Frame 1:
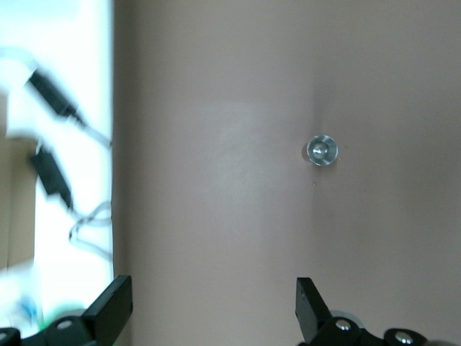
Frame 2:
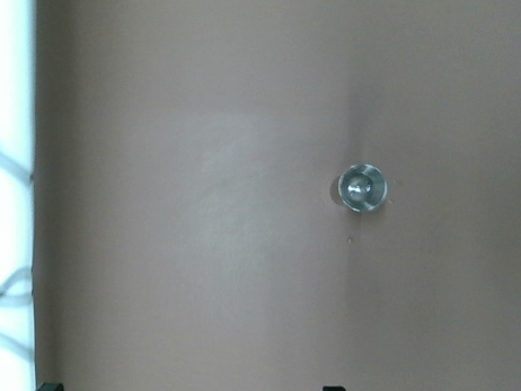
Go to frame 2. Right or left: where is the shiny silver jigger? Right.
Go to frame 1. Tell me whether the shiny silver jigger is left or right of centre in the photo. Right.
